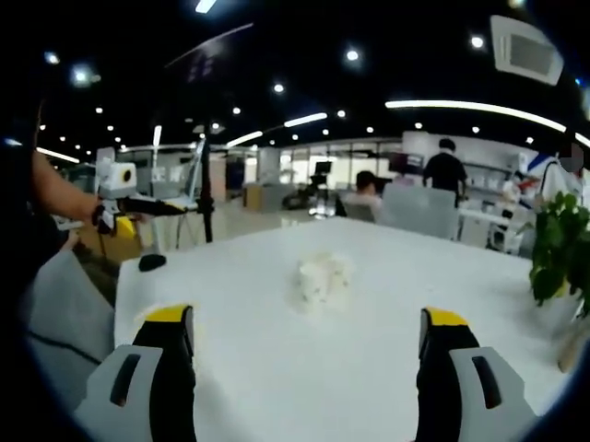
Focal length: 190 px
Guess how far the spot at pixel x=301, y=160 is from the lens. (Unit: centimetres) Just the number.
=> 600
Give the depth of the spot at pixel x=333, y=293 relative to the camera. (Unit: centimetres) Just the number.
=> 37
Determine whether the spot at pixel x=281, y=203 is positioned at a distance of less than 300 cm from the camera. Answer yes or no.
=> No
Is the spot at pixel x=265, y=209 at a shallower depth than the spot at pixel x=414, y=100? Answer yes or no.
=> No
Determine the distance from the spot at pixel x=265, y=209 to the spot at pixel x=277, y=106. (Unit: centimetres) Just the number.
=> 287
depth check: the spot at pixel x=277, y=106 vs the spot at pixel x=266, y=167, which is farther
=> spot at pixel x=266, y=167
